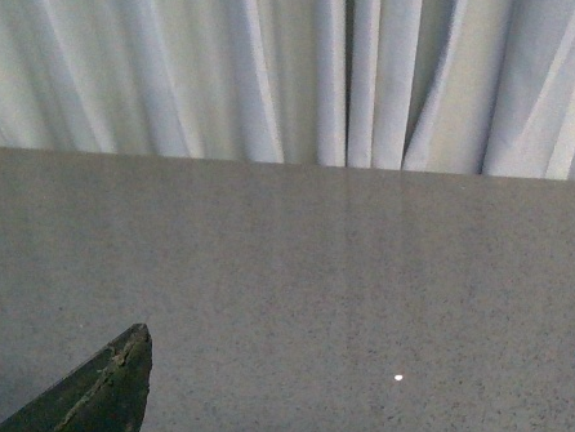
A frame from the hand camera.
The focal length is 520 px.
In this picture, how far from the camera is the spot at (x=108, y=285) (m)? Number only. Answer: 0.505
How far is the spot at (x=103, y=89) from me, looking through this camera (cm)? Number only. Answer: 73.6
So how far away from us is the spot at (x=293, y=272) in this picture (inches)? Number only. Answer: 19.8
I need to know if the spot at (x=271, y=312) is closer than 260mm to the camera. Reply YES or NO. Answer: NO
